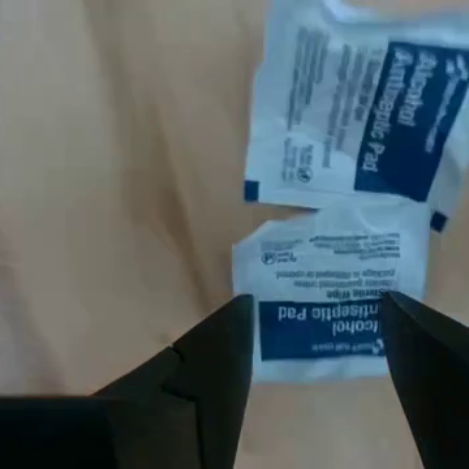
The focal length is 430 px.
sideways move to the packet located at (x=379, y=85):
0.013 m to the right
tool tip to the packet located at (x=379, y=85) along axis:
0.006 m
